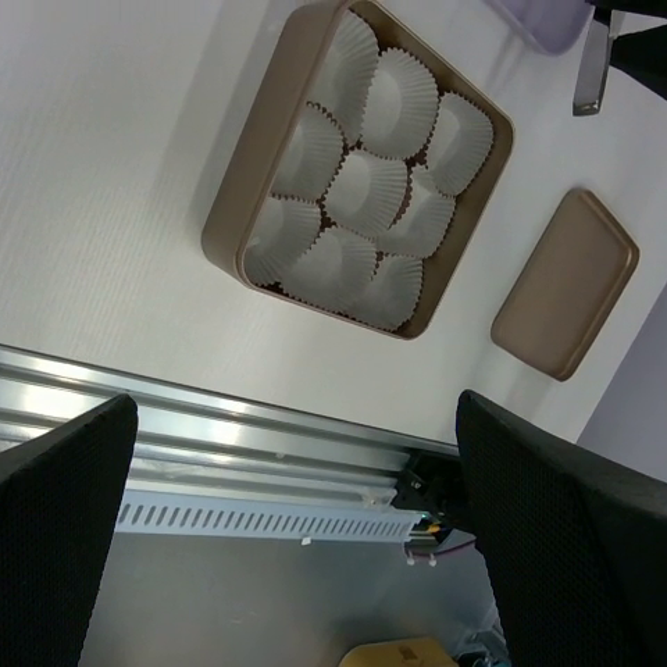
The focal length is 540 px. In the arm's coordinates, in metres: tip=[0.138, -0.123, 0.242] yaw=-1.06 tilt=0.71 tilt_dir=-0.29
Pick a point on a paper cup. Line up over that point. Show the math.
Paper cup: pixel (402, 100)
Going straight down, the gripper lands at: (95, 236)
Error right in the image ≈ 0.223 m
Error up in the image ≈ 0.076 m
Image right, in the arm's axes = (cos(yaw), sin(yaw)) = (cos(-1.06), sin(-1.06)) = (0.489, -0.872)
Image up, in the arm's axes = (-sin(yaw), cos(yaw)) = (0.872, 0.489)
Move = error right · image right + error up · image up = 0.223 · (0.489, -0.872) + 0.076 · (0.872, 0.489) = (0.175, -0.157) m
Goal = tip + move = (0.138, -0.123) + (0.175, -0.157) = (0.313, -0.280) m
Distance to move = √(0.175² + (-0.157)²) = 0.235 m
Lined up to begin with (within 0.02 m)? 0.235 ≥ 0.02, so no
